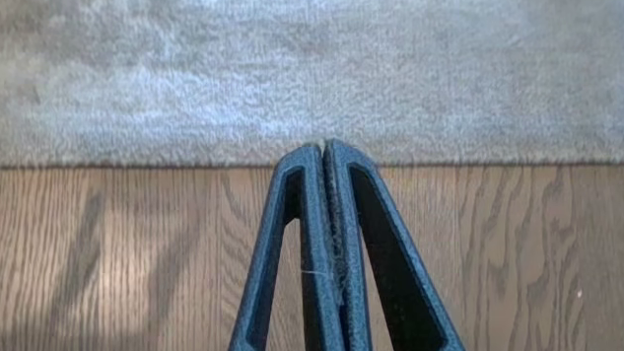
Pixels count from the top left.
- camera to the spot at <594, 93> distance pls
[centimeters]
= 72.1
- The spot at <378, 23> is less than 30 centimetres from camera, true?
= no
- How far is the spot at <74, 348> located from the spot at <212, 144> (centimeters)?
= 25.2
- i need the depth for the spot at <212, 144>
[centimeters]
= 67.3
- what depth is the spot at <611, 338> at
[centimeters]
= 67.1
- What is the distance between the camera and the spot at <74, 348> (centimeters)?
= 62.6
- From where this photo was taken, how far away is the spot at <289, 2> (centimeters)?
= 71.2
